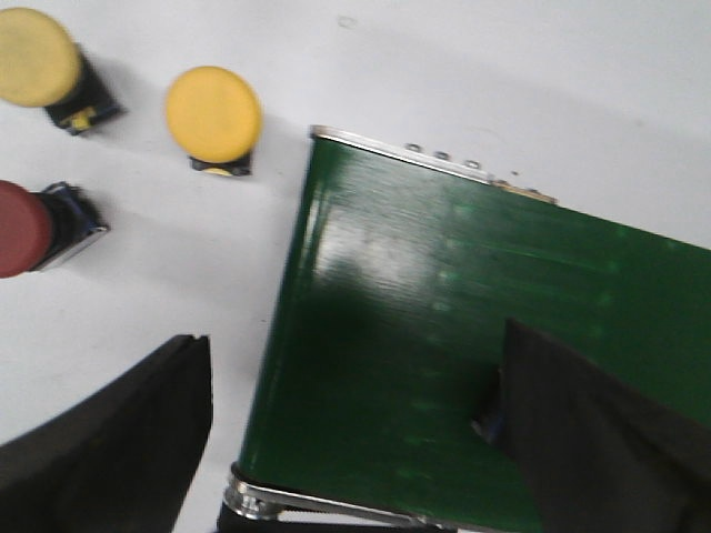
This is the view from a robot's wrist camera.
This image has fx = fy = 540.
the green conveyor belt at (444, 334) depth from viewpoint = 9.6 in
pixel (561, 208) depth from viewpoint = 9.8 in
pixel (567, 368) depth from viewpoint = 3.8 in
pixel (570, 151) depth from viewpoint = 12.7 in
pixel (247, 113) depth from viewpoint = 8.9 in
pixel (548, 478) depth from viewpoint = 4.0 in
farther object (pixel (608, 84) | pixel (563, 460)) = Pixel (608, 84)
